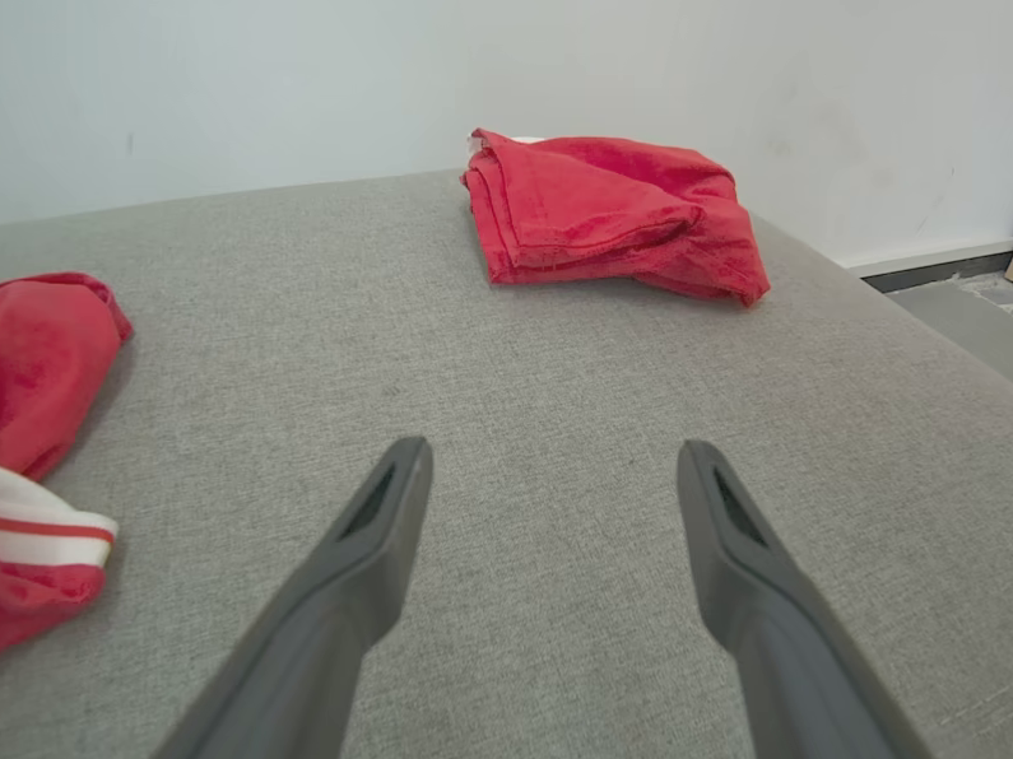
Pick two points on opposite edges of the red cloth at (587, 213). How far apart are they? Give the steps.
Real span ≈ 14.2 cm
Edges: (470, 203), (751, 228)
Span in pixels = √((751 - 470)² + (228 - 203)²) = 282 px
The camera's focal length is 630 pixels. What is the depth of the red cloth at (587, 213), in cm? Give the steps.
Depth = focal length · real span / span in pixels = 630 · 14.2 / 282 = 31.7 cm
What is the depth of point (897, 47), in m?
0.846
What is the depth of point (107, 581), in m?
0.187
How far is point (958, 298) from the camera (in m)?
1.128
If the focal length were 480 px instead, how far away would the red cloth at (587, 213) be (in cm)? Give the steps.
Depth = focal length · real span / span in pixels = 480 · 14.2 / 282 = 24.2 cm
